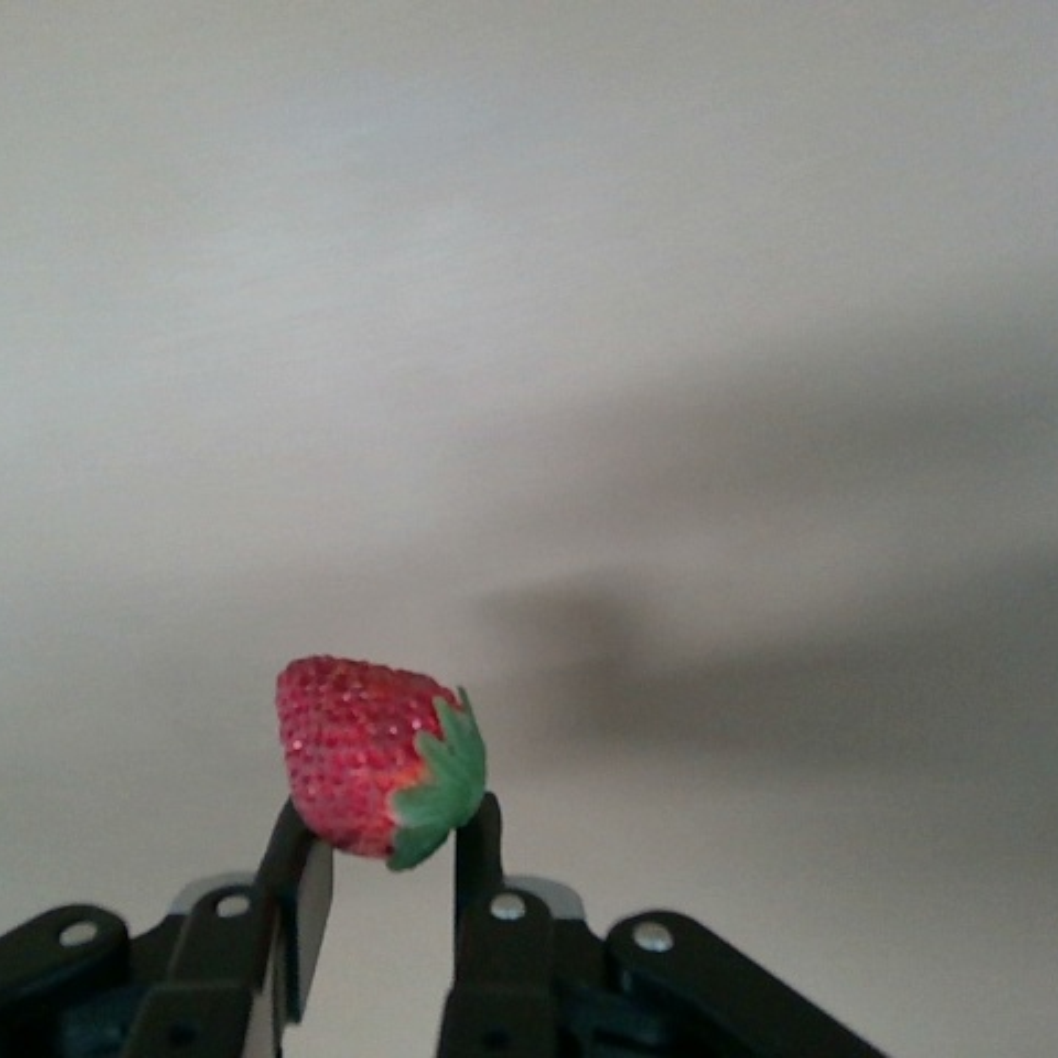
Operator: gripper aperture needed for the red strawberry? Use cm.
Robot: 3.4 cm
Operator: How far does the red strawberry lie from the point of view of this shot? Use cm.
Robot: 14.0 cm
